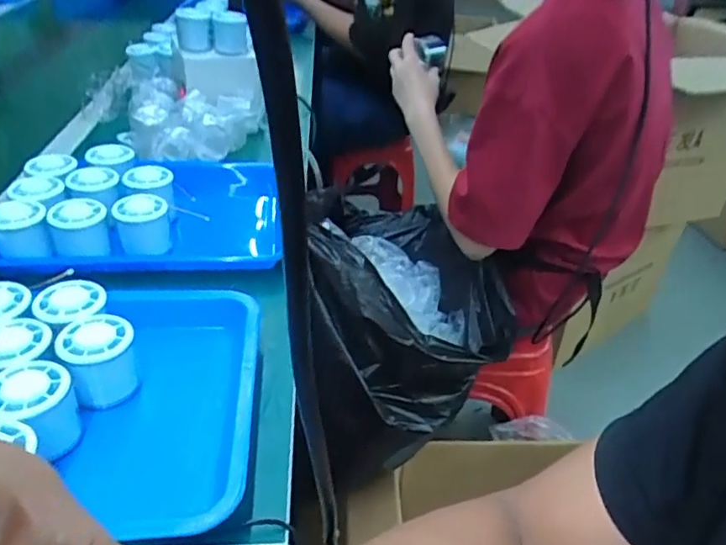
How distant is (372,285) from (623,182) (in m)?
0.38

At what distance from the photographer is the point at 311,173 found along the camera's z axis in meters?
0.94

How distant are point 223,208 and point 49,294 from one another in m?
0.40

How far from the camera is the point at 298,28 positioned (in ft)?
5.29

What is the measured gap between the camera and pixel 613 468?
0.29 meters

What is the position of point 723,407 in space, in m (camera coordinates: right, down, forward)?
(0.157, 0.059, 0.250)

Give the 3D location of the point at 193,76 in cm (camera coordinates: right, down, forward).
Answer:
(-29.0, -33.8, 104.3)

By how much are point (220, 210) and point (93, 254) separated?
265 millimetres

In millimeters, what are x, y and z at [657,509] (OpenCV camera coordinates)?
(133, 107, 261)

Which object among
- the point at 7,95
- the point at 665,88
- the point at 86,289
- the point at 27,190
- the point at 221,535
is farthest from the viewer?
the point at 7,95

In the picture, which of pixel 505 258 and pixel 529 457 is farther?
pixel 529 457

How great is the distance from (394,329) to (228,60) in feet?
1.90

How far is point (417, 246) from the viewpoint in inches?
41.74

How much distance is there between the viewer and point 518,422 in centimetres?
103.3

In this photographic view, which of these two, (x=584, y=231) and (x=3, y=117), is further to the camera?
(x=3, y=117)

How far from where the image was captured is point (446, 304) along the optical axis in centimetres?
100.1

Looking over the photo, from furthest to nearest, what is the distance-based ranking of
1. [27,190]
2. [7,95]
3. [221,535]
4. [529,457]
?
[7,95]
[529,457]
[27,190]
[221,535]

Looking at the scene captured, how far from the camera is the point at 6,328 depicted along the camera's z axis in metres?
0.50

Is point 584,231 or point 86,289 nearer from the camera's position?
point 86,289

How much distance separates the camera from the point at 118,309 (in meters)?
0.57

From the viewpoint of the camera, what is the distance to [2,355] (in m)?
0.48

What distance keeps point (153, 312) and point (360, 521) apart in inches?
20.56

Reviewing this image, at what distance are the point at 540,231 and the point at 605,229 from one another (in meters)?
0.09
